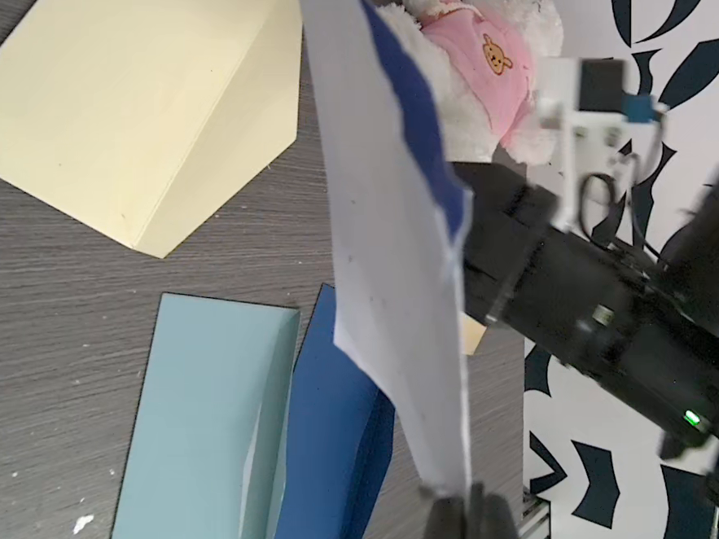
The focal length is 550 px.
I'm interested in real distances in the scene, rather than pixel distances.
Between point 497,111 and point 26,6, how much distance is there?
36.0 centimetres

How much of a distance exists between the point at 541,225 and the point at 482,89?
0.977 feet

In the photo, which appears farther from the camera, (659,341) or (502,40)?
(502,40)

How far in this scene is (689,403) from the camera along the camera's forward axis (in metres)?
0.22

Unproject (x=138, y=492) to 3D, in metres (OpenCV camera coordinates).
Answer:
(-0.133, 0.130, 0.390)

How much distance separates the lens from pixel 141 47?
1.226 ft

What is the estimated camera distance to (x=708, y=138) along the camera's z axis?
0.59 m

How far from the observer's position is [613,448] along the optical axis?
70.6 cm

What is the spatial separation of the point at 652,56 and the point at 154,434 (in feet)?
2.20

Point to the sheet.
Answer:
(391, 224)

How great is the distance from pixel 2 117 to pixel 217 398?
0.21 metres

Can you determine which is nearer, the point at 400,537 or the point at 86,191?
the point at 86,191

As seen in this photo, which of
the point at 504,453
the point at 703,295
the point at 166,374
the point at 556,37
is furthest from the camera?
the point at 504,453

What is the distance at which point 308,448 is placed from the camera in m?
0.48

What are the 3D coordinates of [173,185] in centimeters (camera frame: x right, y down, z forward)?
(-12.0, -5.5, 39.2)

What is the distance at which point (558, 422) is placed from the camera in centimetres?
76.7

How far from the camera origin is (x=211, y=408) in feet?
1.38

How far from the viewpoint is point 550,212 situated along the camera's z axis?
0.757ft
